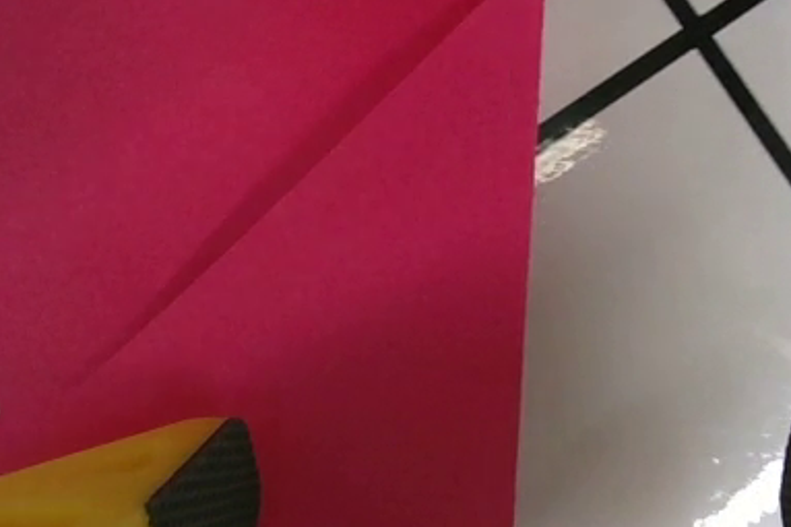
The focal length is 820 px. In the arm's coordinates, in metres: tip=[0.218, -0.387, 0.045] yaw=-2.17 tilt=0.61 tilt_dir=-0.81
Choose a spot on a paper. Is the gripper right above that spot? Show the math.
Paper: at (193, 149)
Where the gripper would land: (493, 417)
Error right in the picture ≈ -0.046 m
Error up in the picture ≈ 0.039 m
Picture right, in the arm's axes = (cos(yaw), sin(yaw)) = (cos(-2.17), sin(-2.17)) = (-0.564, -0.826)
Picture up, in the arm's axes = (-sin(yaw), cos(yaw)) = (0.826, -0.564)
Move = error right * picture right + error up * picture up = -0.046 * (-0.564, -0.826) + 0.039 * (0.826, -0.564) = (0.058, 0.016) m
New position = tip + move = (0.218, -0.387) + (0.058, 0.016) = (0.276, -0.371) m
Distance to move = sqrt(0.058^2 + 0.016^2) = 0.060 m
Lined up (within 0.02 m)? 0.060 >= 0.02, so no
